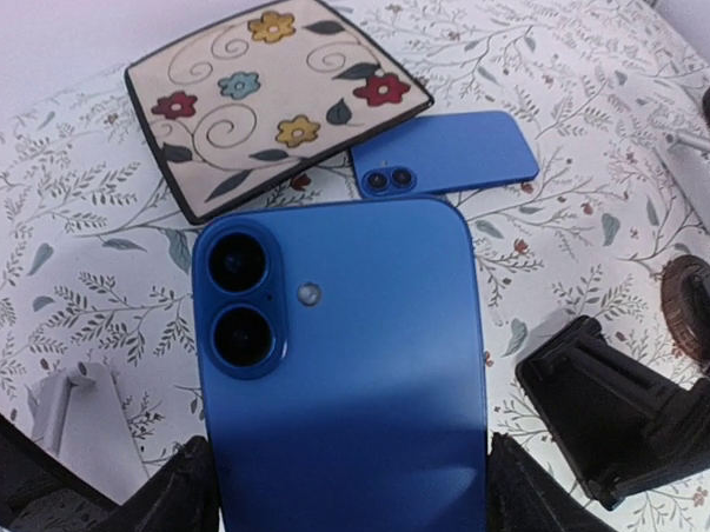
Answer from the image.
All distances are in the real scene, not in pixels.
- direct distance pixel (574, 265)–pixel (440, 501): 23cm
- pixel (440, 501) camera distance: 9cm
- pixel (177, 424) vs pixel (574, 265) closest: pixel (177, 424)
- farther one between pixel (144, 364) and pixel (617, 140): pixel (617, 140)
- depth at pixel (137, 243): 26cm
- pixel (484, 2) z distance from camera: 39cm
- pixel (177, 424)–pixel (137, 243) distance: 13cm
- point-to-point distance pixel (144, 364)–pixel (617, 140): 44cm
